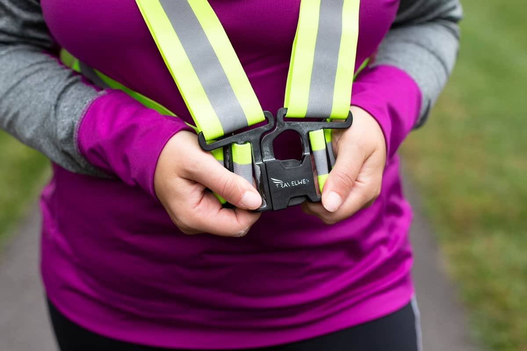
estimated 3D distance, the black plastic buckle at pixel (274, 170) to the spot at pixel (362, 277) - 20.6cm
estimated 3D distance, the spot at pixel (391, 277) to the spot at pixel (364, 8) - 28.5cm
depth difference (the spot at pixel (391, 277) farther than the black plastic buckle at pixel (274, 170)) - 19.0cm
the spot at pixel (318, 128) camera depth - 82.1cm
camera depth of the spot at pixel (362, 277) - 95.4cm
